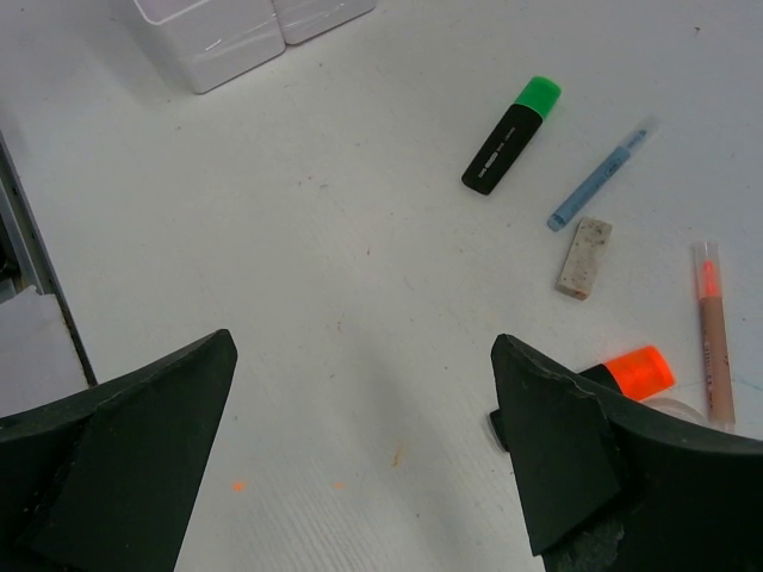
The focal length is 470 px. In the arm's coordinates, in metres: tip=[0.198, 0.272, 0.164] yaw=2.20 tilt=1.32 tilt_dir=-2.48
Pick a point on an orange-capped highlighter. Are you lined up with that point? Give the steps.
Orange-capped highlighter: pixel (641, 374)
Where the gripper would land if lowered vertically: (394, 421)
Offset right in the image ≈ 0.142 m
Offset up in the image ≈ 0.022 m
Image right, in the arm's axes = (cos(yaw), sin(yaw)) = (cos(2.20), sin(2.20)) = (-0.589, 0.808)
Image up, in the arm's axes = (-sin(yaw), cos(yaw)) = (-0.808, -0.589)
Move = offset right × image right + offset up × image up = 0.142 × (-0.589, 0.808) + 0.022 × (-0.808, -0.589) = (-0.101, 0.102) m
Goal = tip + move = (0.198, 0.272) + (-0.101, 0.102) = (0.097, 0.374) m
Length of the move = √((-0.101)² + 0.102²) = 0.144 m
Lined up (within 0.02 m)? 0.144 ≥ 0.02, so no
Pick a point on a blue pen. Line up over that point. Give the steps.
Blue pen: pixel (645, 130)
Where the gripper would land if lowered vertically: (394, 421)
Offset right in the image ≈ 0.187 m
Offset up in the image ≈ 0.205 m
Image right, in the arm's axes = (cos(yaw), sin(yaw)) = (cos(2.20), sin(2.20)) = (-0.589, 0.808)
Image up, in the arm's axes = (-sin(yaw), cos(yaw)) = (-0.808, -0.589)
Move = offset right × image right + offset up × image up = 0.187 × (-0.589, 0.808) + 0.205 × (-0.808, -0.589) = (-0.276, 0.030) m
Goal = tip + move = (0.198, 0.272) + (-0.276, 0.030) = (-0.078, 0.302) m
Length of the move = √((-0.276)² + 0.030²) = 0.278 m
Lined up before the move (within 0.02 m)? 0.278 ≥ 0.02, so no
